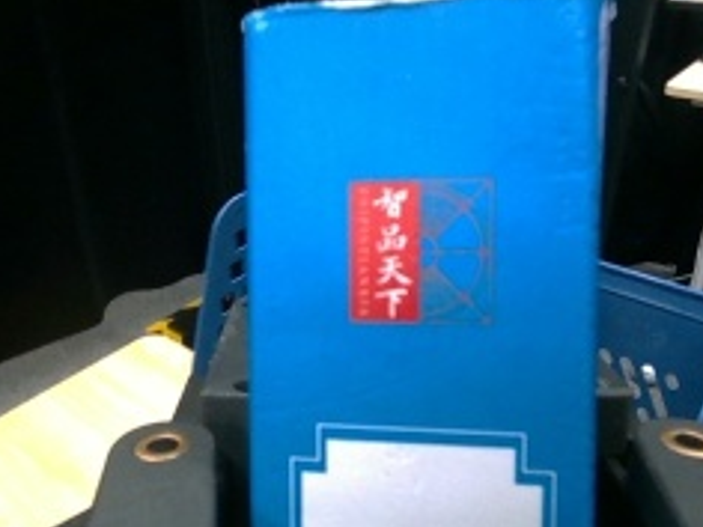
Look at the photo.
What distance is pixel (x=344, y=421) from the camera at?
About 6.7 cm
How far is the book at (x=427, y=320) from me, looking through this camera?
About 6.5 cm
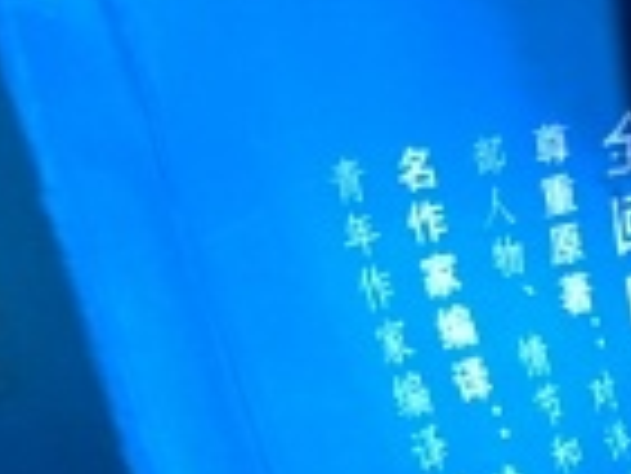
What distance is pixel (x=476, y=248) from the camera at?
About 6.7 cm
How far is pixel (x=494, y=29) from me, looking through this camera?
About 6.7 cm
